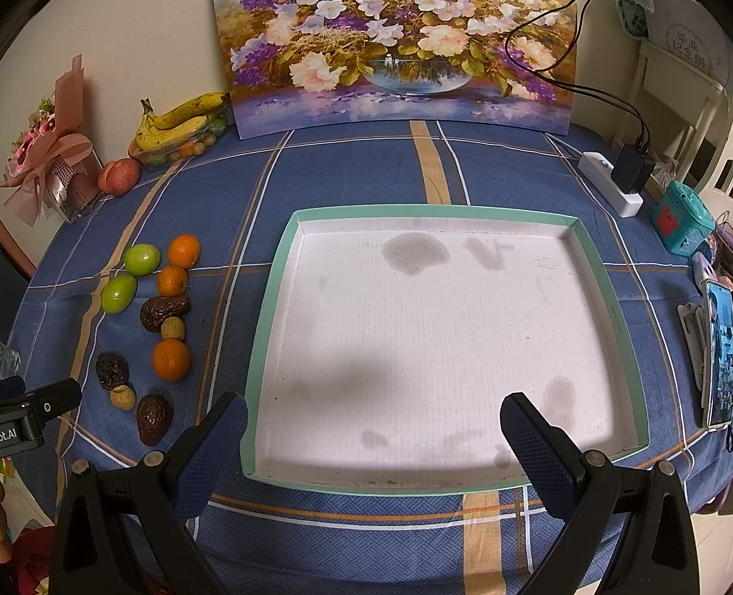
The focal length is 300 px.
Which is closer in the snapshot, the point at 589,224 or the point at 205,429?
the point at 205,429

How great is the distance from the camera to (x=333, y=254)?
0.890ft

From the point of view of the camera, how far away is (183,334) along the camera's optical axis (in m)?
0.232

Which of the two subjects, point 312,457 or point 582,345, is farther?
point 582,345

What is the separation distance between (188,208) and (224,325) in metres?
0.211

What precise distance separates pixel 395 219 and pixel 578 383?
216 millimetres

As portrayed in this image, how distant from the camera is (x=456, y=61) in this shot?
0.337 m

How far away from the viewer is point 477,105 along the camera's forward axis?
387 mm

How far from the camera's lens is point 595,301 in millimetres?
219

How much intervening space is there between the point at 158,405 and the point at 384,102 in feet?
1.592

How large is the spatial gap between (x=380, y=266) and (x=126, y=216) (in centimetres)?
43.7

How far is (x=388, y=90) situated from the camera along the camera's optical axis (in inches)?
15.13

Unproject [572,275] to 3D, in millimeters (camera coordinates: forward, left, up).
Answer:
(240, -200, 23)

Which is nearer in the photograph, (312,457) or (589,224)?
(312,457)

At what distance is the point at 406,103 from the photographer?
0.398 meters

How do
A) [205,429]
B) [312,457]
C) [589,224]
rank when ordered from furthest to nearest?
[589,224], [312,457], [205,429]

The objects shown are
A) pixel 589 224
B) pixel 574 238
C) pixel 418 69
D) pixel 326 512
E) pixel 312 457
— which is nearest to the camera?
pixel 326 512

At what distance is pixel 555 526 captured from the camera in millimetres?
130

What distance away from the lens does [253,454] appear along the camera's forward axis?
17.0 cm

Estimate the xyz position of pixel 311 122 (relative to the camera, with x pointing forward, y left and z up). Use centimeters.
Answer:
(42.5, 9.1, 28.7)

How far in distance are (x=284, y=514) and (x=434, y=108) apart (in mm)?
534

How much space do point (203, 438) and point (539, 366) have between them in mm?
221

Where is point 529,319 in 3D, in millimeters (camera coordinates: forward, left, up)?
(220, -134, -17)
